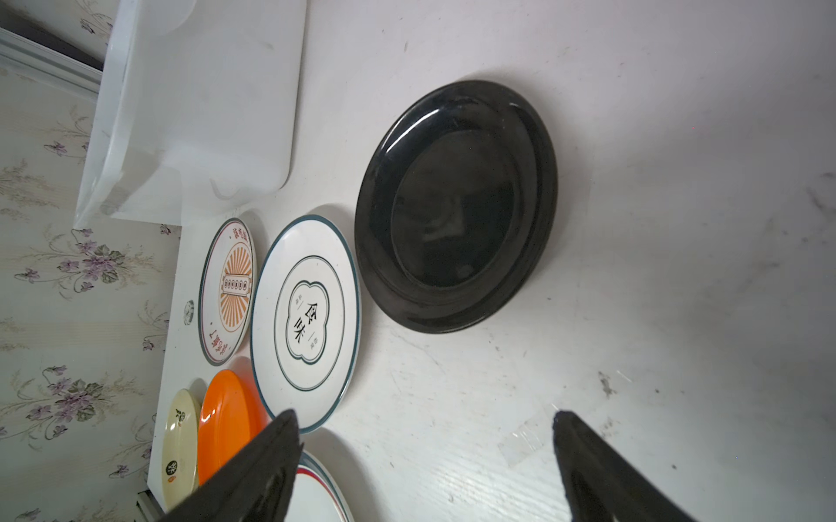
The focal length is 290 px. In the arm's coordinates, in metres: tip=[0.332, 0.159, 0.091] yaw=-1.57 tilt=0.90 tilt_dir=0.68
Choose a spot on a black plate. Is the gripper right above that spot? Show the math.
Black plate: at (457, 200)
Where the gripper would land: (515, 381)
Error right in the image ≈ -0.031 m
Error up in the image ≈ 0.104 m
Image right, in the arm's axes = (cos(yaw), sin(yaw)) = (cos(-1.57), sin(-1.57)) = (0.001, -1.000)
Image up, in the arm's axes = (-sin(yaw), cos(yaw)) = (1.000, 0.001)
Move = error right × image right + error up × image up = -0.031 × (0.001, -1.000) + 0.104 × (1.000, 0.001) = (0.104, 0.031) m
New position = tip + move = (0.332, 0.159) + (0.104, 0.031) = (0.436, 0.190) m
Length of the move = √(0.104² + 0.031²) = 0.109 m
Lined up (within 0.02 m)? 0.109 ≥ 0.02, so no
